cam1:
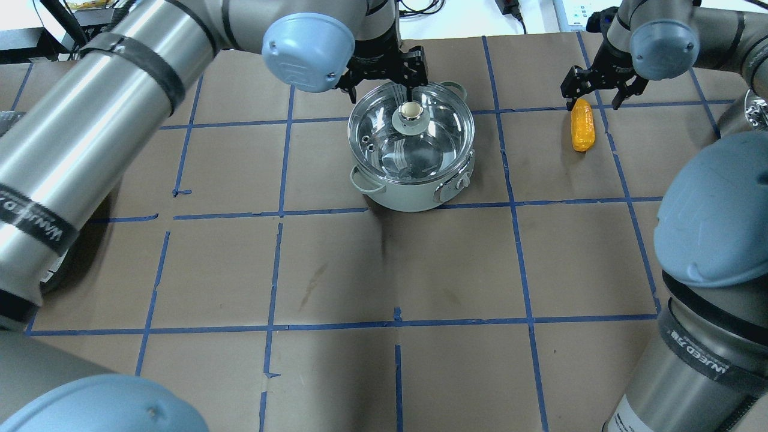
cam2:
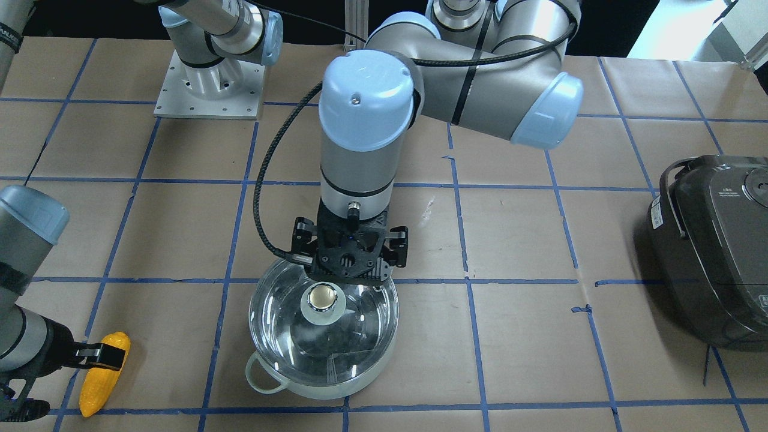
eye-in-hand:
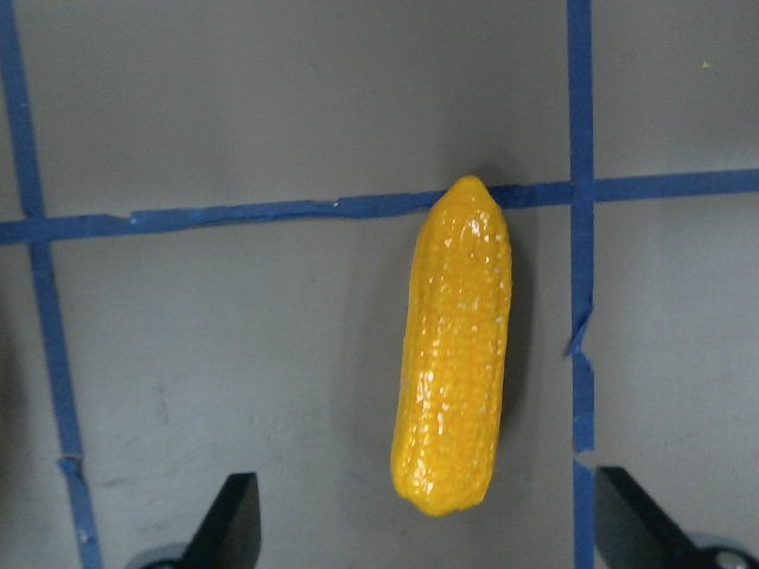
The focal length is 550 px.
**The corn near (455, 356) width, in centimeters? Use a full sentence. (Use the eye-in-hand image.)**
A gripper closing on the corn near (455, 356) needs an opening of about 4.0 centimeters.

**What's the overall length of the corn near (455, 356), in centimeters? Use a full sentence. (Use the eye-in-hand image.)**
Measured end to end, the corn near (455, 356) is approximately 13.2 centimeters.

